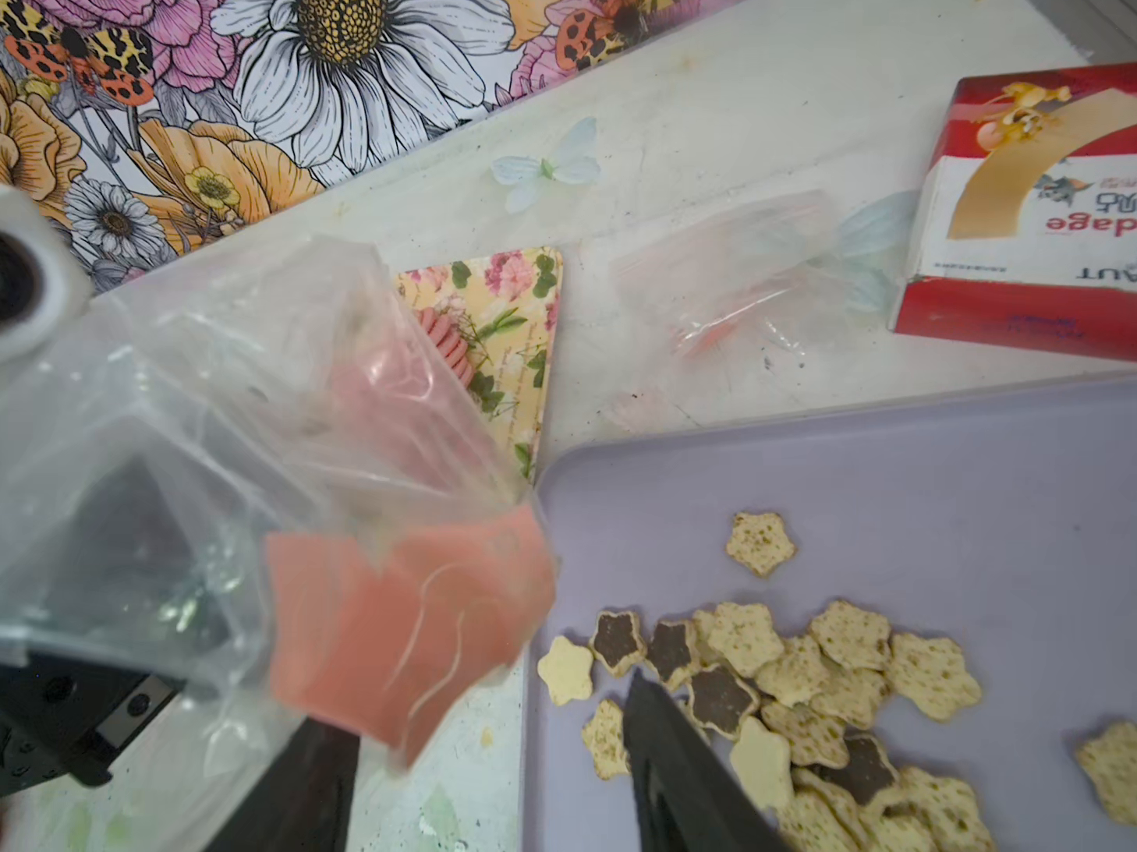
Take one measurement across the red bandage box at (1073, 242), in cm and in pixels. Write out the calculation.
Physical size ≈ 14.1 cm
Opposite edges: (1073, 68), (1073, 352)
Size in the image = 352 - 68 = 284 px
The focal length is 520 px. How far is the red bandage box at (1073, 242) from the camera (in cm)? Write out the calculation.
Distance from the camera = focal length · physical size / size in the image = 520 · 14.1 / 284 = 25.8 cm
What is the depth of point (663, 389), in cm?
32.5
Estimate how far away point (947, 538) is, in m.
0.234
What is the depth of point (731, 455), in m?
0.288
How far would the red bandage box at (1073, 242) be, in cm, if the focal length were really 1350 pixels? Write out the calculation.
Distance from the camera = focal length · physical size / size in the image = 1350 · 14.1 / 284 = 67.0 cm
